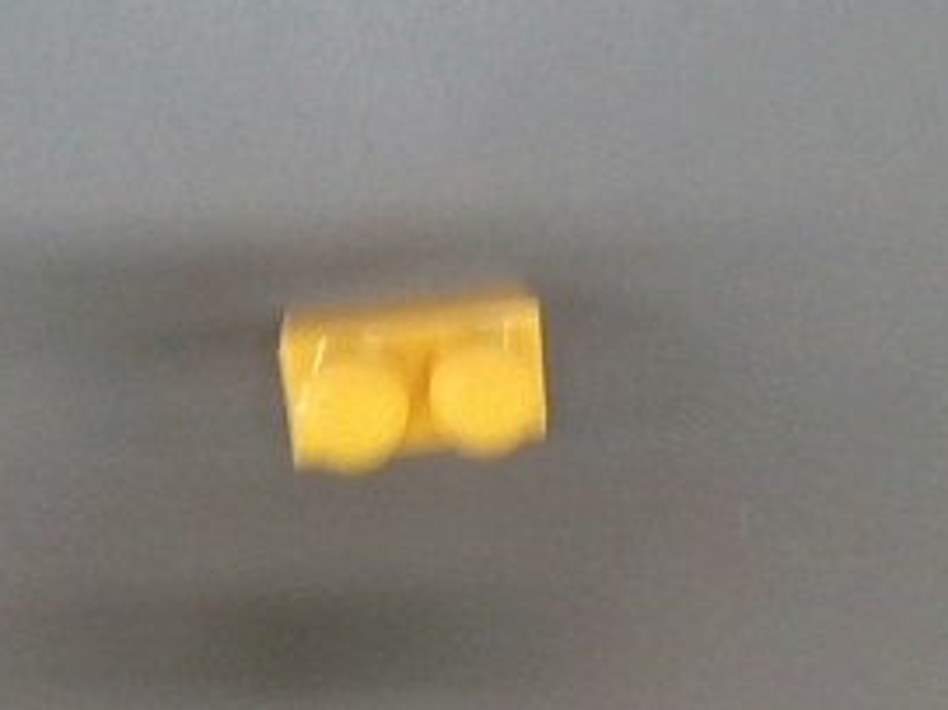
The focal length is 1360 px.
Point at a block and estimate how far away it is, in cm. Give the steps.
Location: (439, 372)
Edges: (283, 396), (544, 366)
Size in pixels = √((544 - 283)² + (396 - 366)²) = 263 px
Physical size ≈ 6.3 cm
Distance from the camera = focal length · physical size / size in pixels = 1360 · 6.3 / 263 = 32.6 cm
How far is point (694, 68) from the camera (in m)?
0.337
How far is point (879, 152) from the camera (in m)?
0.344
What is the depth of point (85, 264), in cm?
35.3
